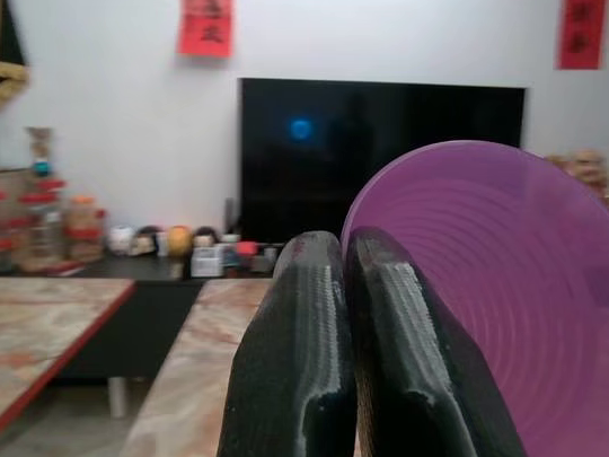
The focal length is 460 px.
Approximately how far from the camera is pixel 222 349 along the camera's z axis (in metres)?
0.66

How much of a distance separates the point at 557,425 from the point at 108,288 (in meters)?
0.93

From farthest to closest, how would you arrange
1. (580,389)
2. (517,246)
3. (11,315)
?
(11,315) > (517,246) > (580,389)

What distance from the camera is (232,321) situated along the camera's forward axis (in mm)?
770

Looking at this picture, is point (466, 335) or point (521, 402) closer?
point (466, 335)

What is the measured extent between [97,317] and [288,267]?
2.640 ft

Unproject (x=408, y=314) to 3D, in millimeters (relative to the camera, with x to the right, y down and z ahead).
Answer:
(15, 12, 65)

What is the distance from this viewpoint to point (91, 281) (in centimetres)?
95.8

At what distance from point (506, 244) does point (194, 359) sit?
1.850ft

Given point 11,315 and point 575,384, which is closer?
point 575,384

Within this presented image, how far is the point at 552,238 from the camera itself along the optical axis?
0.397 feet

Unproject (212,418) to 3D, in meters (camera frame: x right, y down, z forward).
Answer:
(-0.098, 0.201, 0.496)

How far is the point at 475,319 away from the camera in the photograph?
5.56 inches

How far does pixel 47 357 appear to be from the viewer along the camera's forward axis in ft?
2.07

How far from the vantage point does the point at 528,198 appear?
0.12 metres

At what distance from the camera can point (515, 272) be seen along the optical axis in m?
0.13

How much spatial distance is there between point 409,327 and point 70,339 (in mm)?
747

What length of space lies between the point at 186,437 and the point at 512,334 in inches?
16.29

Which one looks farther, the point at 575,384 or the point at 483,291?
the point at 483,291

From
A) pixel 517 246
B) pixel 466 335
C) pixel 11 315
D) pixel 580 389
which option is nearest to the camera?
pixel 466 335

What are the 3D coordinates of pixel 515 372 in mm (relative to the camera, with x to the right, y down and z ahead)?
(58, 39, 127)

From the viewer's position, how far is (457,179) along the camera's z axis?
12.7 cm

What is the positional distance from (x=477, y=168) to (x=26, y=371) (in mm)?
648
